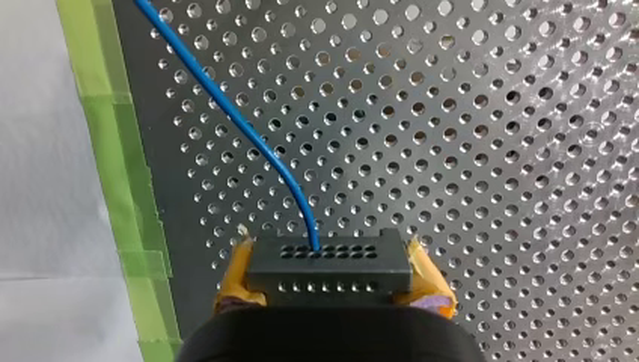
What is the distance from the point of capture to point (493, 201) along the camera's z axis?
32.8cm

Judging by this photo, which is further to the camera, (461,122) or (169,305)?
(169,305)

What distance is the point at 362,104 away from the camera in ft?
1.019

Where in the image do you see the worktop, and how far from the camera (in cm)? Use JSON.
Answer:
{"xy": [490, 151], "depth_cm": 31.3}

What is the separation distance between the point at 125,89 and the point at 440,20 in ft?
0.725

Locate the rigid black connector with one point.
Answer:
(329, 261)

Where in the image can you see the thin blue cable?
[249,131]

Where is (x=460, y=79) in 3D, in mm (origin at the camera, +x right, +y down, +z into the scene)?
(91, -75, 297)

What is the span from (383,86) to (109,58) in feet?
0.629

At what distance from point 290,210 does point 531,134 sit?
0.582 feet

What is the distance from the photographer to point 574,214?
1.060 feet

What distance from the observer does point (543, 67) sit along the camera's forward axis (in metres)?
0.290

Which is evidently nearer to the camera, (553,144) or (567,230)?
(553,144)

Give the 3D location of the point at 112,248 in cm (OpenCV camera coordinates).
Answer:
(-17.5, 4.5, 38.1)

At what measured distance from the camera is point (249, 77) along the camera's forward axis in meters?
0.312

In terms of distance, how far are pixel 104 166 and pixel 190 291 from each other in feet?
0.405

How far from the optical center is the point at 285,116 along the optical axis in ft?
1.048

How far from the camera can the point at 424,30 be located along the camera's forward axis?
0.289 meters

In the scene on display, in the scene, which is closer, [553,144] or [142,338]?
[553,144]

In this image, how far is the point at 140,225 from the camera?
14.45 inches
